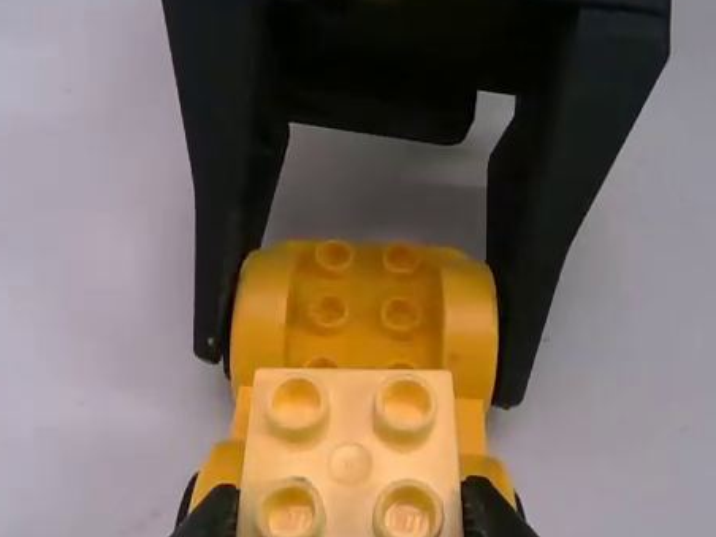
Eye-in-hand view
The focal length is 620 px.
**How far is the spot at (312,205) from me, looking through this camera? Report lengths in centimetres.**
19.0 cm

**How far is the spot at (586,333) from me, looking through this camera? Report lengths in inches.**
6.4 in

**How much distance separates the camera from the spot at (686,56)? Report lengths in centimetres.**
24.6 cm

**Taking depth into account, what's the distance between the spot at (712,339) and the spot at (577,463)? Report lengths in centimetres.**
5.5 cm

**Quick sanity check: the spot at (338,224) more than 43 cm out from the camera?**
no

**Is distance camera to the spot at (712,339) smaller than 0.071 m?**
no

